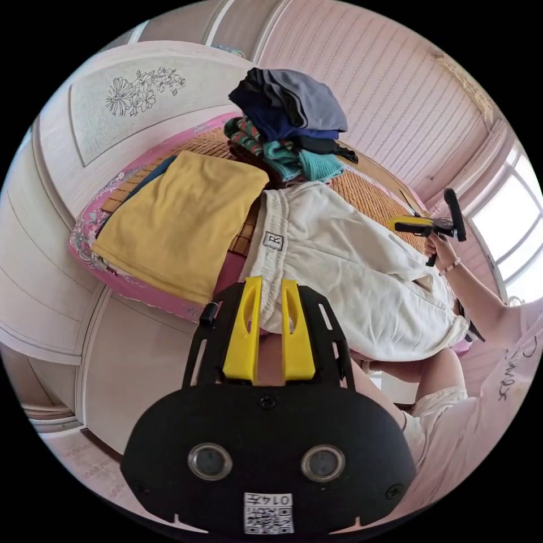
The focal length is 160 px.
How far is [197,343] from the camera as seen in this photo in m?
0.071

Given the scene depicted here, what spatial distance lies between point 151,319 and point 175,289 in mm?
574

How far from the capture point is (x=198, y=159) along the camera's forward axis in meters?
0.257

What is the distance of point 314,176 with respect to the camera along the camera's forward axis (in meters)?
0.318

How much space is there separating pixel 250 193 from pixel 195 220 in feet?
0.343

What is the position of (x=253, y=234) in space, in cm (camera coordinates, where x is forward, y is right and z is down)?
(30.2, -3.9, -8.3)

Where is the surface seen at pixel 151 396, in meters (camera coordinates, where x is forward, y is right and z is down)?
(0.418, -0.492, 0.482)

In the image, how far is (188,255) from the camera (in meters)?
0.190

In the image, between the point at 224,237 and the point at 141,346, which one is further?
the point at 141,346

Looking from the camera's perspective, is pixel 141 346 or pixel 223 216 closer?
pixel 223 216

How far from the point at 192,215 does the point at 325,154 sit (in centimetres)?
36.0

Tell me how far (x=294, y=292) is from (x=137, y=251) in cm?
21.3

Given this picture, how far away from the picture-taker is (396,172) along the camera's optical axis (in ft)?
4.032

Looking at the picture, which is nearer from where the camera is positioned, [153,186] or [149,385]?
[153,186]

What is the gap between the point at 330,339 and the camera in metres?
0.075

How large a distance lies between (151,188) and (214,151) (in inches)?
13.96

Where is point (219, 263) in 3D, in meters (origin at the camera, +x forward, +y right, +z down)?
(0.219, -0.077, -0.019)

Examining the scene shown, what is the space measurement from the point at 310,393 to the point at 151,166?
1.972 ft

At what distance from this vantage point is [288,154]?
0.915 ft

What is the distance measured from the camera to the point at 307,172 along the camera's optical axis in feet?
1.028

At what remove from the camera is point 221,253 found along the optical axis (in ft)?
0.724

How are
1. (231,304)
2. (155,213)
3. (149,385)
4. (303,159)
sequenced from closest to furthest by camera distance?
(231,304) → (155,213) → (303,159) → (149,385)

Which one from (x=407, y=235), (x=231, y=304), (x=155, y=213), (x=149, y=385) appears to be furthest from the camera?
(x=407, y=235)
